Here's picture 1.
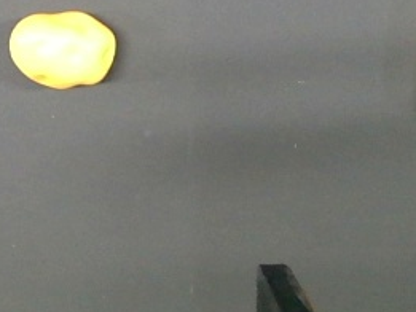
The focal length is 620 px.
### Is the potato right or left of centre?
Left

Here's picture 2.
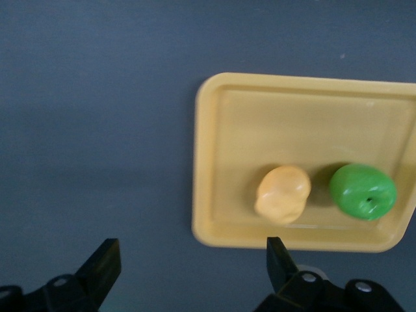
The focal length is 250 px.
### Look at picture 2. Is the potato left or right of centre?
Right

